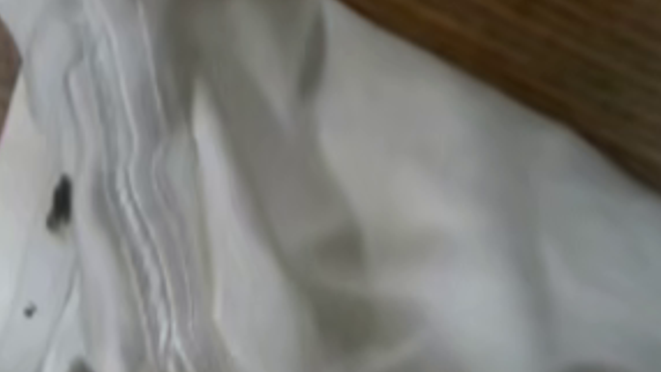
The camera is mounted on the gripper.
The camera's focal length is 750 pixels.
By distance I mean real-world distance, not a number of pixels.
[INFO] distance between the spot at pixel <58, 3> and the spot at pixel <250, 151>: 1.5 in.
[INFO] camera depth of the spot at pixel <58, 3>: 4.7 in.
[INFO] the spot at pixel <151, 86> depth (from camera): 4.8 in.
